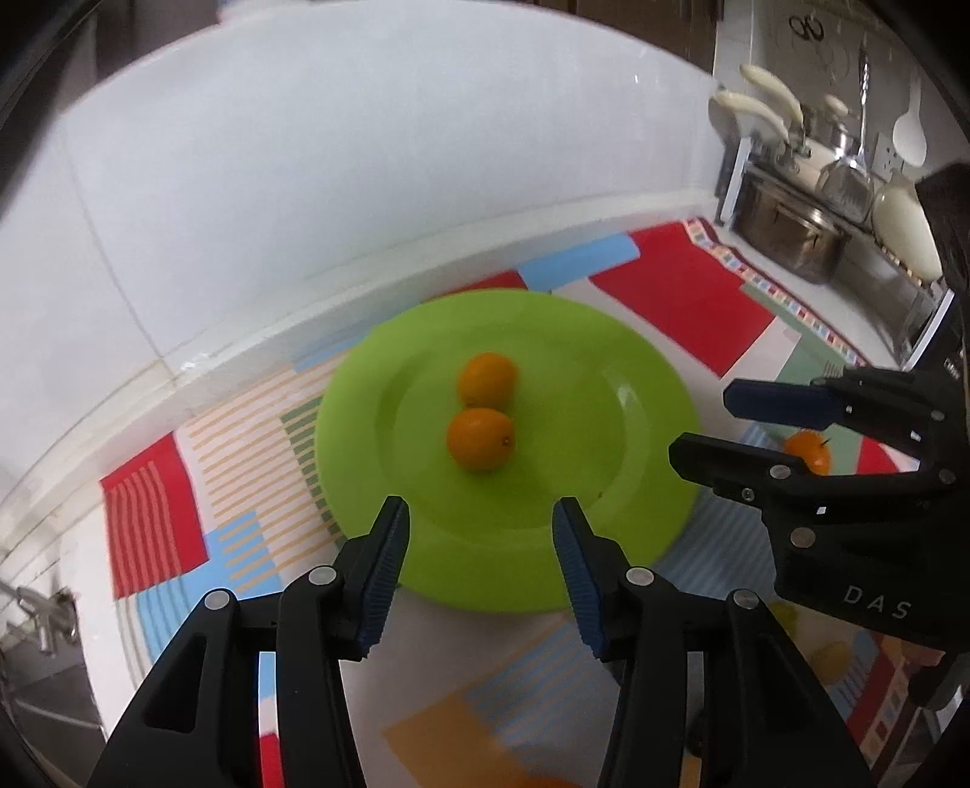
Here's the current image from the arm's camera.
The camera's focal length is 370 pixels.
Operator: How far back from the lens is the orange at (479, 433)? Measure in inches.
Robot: Roughly 7.1 inches from the viewpoint.
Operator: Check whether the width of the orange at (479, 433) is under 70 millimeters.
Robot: Yes.
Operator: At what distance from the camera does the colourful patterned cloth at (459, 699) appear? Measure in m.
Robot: The camera is 0.126 meters from the colourful patterned cloth at (459, 699).
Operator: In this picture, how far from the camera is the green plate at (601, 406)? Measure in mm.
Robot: Its depth is about 219 millimeters.
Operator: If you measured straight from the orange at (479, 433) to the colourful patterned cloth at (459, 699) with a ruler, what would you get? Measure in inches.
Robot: Roughly 5.0 inches.
